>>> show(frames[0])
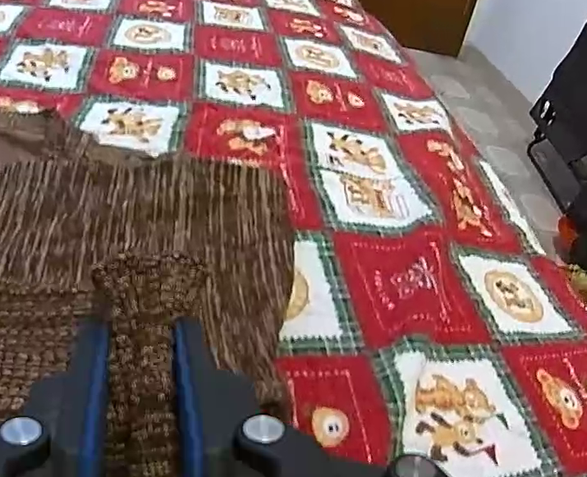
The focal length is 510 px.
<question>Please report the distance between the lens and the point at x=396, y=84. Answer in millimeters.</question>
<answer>562 millimetres</answer>
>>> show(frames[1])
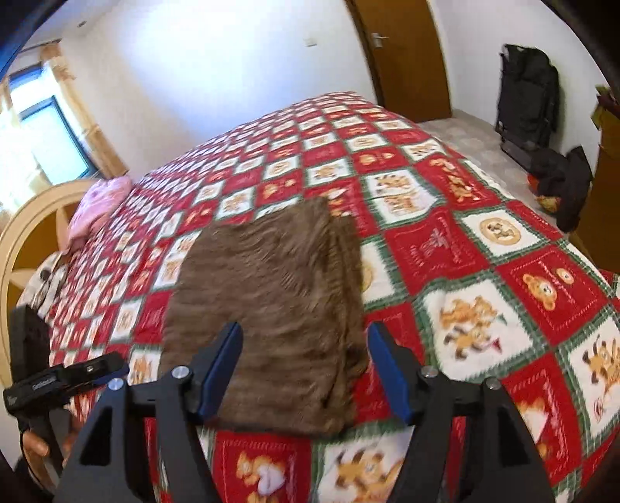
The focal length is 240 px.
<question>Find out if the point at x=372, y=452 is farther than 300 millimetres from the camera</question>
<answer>No</answer>
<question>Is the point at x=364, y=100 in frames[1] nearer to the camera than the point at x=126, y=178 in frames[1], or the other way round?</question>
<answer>The point at x=364, y=100 in frames[1]</answer>
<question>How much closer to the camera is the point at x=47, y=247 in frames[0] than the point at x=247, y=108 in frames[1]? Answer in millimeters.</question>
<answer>1524 millimetres</answer>
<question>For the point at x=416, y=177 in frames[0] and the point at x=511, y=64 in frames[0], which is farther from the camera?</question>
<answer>The point at x=511, y=64 in frames[0]</answer>
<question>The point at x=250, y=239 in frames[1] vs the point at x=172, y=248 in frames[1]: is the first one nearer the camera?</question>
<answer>Yes</answer>
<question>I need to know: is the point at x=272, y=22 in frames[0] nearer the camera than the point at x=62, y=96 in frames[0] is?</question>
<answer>No</answer>
